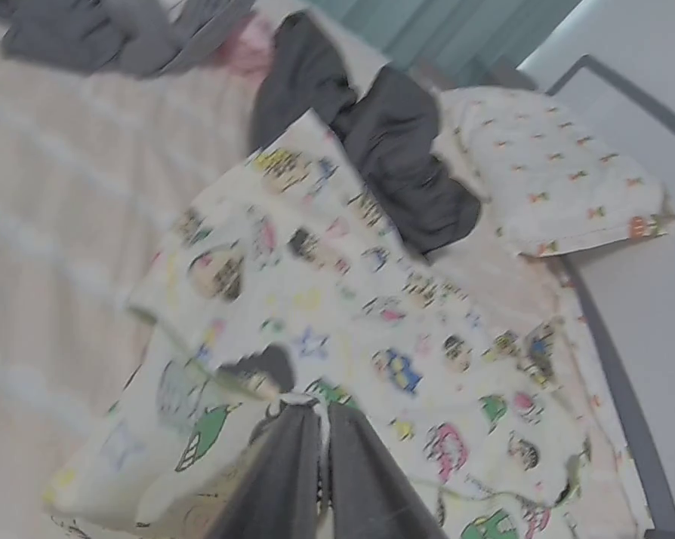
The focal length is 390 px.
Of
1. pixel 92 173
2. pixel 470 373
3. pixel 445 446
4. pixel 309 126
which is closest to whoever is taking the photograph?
pixel 92 173

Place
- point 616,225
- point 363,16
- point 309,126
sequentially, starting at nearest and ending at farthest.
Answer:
point 309,126
point 616,225
point 363,16

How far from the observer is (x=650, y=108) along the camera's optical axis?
797 mm

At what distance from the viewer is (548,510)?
311 millimetres

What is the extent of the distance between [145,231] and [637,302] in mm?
875

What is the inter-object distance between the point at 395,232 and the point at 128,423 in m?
0.32

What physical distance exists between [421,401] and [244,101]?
1.270ft

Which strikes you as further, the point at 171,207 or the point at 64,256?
the point at 171,207

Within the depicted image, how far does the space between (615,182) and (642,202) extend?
7.2cm

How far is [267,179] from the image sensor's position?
35.3 centimetres

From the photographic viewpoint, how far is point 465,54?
1.43 m

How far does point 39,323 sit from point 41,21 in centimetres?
26.5

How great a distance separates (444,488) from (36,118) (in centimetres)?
43.1

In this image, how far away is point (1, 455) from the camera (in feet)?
0.47

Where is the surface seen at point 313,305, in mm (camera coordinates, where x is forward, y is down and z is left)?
(315, 29, 19)

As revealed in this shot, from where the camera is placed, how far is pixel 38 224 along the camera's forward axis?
0.695 ft

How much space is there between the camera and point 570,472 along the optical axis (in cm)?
35.4

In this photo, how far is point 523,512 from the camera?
0.971 ft

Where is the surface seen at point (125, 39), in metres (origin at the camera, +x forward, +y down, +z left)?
(0.314, -0.223, 0.213)

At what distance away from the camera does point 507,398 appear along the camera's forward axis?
41.3cm

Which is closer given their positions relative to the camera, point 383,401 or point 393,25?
point 383,401

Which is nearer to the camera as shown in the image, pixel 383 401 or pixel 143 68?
pixel 383 401

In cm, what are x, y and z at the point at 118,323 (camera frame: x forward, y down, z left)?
(21.8, 3.6, 13.1)
